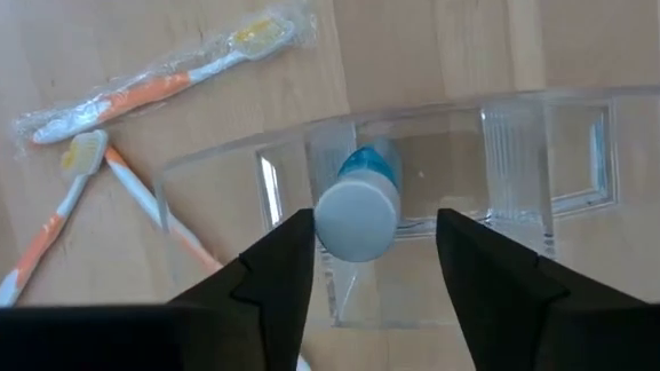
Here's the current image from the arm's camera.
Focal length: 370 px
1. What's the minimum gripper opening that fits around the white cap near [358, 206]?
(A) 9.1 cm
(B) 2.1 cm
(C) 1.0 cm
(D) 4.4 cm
B
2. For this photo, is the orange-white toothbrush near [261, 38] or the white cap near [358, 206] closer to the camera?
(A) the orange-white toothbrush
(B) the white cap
B
